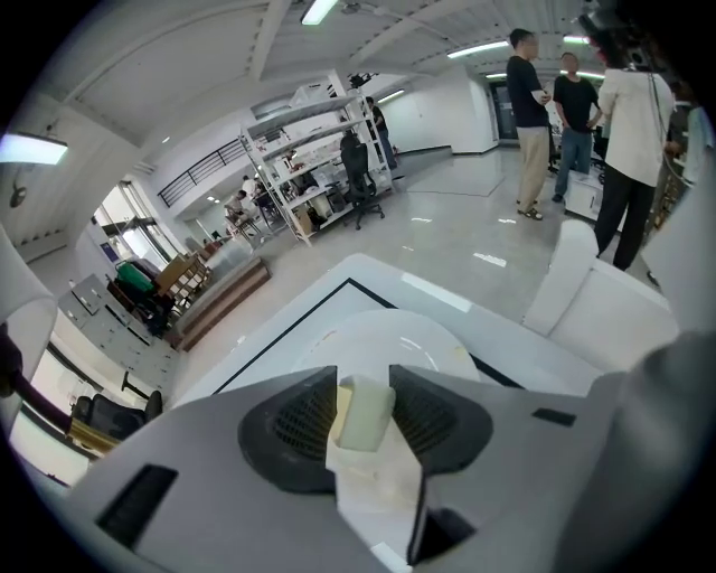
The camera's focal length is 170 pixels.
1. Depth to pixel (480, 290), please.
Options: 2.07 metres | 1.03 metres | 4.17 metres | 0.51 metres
1.03 metres
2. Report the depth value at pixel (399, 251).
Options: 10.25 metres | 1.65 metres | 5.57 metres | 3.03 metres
1.65 metres
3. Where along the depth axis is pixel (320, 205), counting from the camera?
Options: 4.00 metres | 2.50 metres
2.50 metres
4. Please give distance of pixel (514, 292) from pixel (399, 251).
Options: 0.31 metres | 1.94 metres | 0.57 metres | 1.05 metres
1.05 metres
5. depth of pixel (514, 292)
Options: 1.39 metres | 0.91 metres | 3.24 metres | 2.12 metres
0.91 metres
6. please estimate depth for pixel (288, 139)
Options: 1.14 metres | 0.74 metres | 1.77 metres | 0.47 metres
1.77 metres
